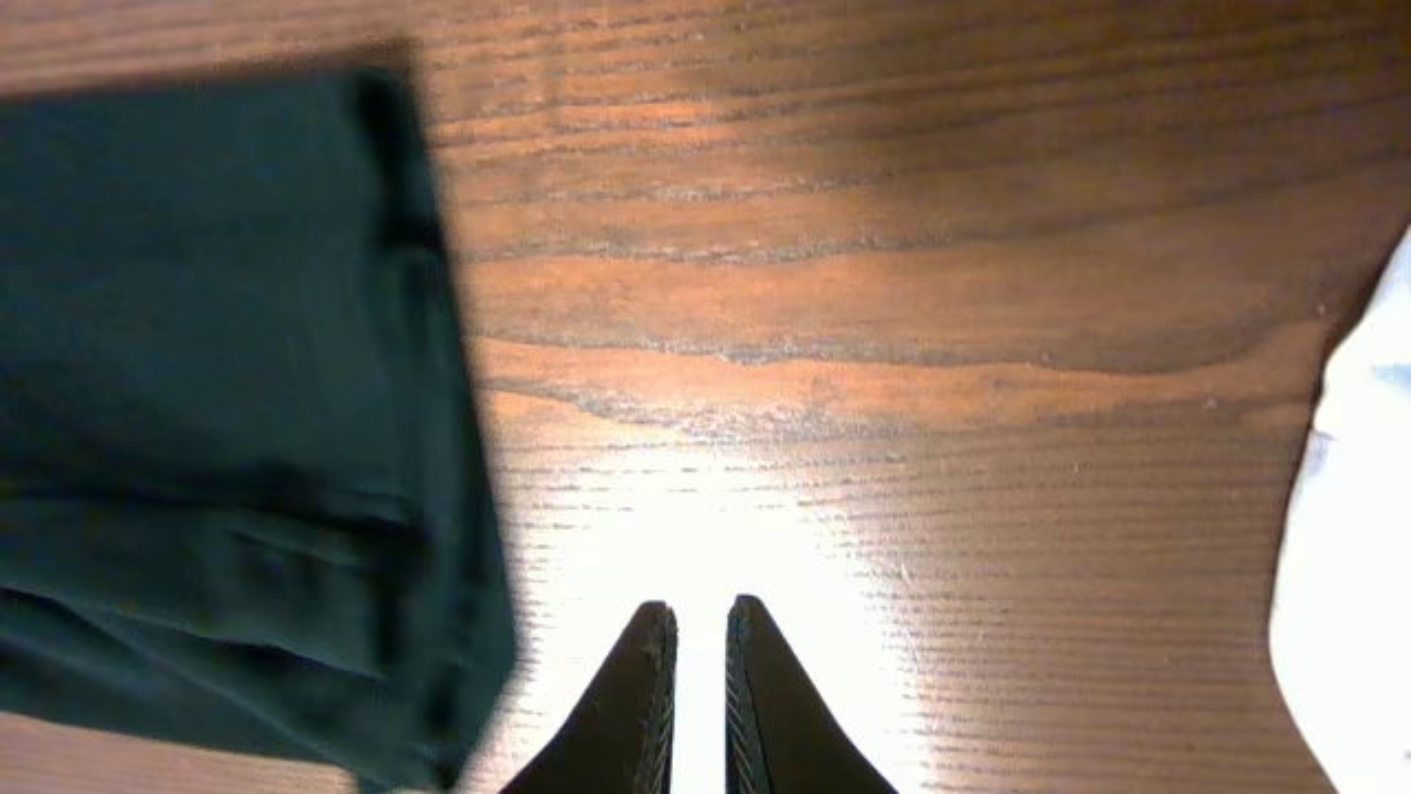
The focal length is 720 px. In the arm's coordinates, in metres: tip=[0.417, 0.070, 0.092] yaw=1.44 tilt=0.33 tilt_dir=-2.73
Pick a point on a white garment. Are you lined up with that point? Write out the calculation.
White garment: at (1339, 620)
Where the gripper would land: (766, 468)
Offset right in the picture ≈ 0.136 m
Offset up in the picture ≈ -0.028 m
Picture right, in the arm's axes = (cos(yaw), sin(yaw)) = (cos(1.44), sin(1.44)) = (0.130, 0.991)
Picture up, in the arm's axes = (-sin(yaw), cos(yaw)) = (-0.991, 0.130)
Move = offset right × picture right + offset up × picture up = 0.136 × (0.130, 0.991) + (-0.028) × (-0.991, 0.130) = (0.045, 0.131) m
New position = tip + move = (0.417, 0.070) + (0.045, 0.131) = (0.462, 0.201) m
Distance to move = √(0.045² + 0.131²) = 0.139 m
Lined up (within 0.02 m)? 0.139 ≥ 0.02, so no
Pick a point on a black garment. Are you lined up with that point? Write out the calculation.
Black garment: at (256, 596)
Where the gripper would land: (766, 468)
Offset right in the picture ≈ -0.163 m
Offset up in the picture ≈ -0.050 m
Picture right, in the arm's axes = (cos(yaw), sin(yaw)) = (cos(1.44), sin(1.44)) = (0.130, 0.991)
Picture up, in the arm's axes = (-sin(yaw), cos(yaw)) = (-0.991, 0.130)
Move = offset right × picture right + offset up × picture up = -0.163 × (0.130, 0.991) + (-0.050) × (-0.991, 0.130) = (0.028, -0.168) m
New position = tip + move = (0.417, 0.070) + (0.028, -0.168) = (0.445, -0.098) m
Distance to move = √(0.028² + (-0.168)²) = 0.170 m
Lined up (within 0.02 m)? 0.170 ≥ 0.02, so no
